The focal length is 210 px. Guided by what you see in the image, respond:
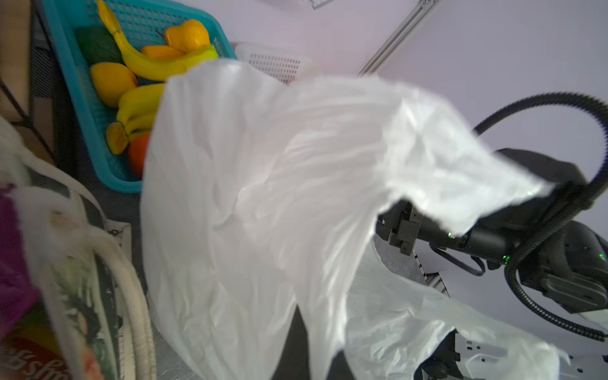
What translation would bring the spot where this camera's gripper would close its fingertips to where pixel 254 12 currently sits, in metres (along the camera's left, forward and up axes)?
(0.125, 0.408, 0.436)

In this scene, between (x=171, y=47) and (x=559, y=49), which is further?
(x=559, y=49)

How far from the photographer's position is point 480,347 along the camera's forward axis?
38.1 cm

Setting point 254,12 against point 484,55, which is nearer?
point 254,12

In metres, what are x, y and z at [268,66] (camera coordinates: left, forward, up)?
(0.103, 0.567, 0.300)

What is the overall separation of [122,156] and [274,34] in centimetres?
45.7

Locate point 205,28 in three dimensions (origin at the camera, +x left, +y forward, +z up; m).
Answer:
(0.211, 0.441, 0.308)

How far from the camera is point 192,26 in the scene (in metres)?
0.423

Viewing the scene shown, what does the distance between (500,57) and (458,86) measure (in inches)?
3.99

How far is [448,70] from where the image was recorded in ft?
2.127

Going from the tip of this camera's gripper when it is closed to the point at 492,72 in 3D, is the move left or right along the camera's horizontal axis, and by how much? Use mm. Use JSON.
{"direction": "right", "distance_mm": 502}

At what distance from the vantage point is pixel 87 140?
25.9 cm

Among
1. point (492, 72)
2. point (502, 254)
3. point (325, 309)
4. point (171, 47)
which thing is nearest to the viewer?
point (325, 309)

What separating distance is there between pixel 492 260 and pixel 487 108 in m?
0.540

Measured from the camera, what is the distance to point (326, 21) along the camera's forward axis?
596 millimetres

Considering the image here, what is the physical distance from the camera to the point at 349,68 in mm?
799

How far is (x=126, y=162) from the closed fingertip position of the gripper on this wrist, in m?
0.378

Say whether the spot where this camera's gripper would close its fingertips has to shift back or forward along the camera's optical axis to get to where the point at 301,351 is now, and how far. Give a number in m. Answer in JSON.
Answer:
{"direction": "back", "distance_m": 0.030}

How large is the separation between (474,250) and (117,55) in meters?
0.605

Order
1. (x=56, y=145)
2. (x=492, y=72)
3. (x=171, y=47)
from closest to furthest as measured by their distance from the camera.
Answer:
(x=56, y=145)
(x=171, y=47)
(x=492, y=72)

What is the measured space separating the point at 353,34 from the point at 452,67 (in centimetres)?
31.5

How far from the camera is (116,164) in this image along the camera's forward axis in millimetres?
297

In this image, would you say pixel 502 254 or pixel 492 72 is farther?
pixel 492 72

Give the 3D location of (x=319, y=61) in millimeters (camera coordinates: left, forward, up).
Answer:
(-41, 714, 394)

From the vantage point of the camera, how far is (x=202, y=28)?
43.2cm

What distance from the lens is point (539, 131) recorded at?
0.530 metres

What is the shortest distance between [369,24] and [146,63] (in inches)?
24.08
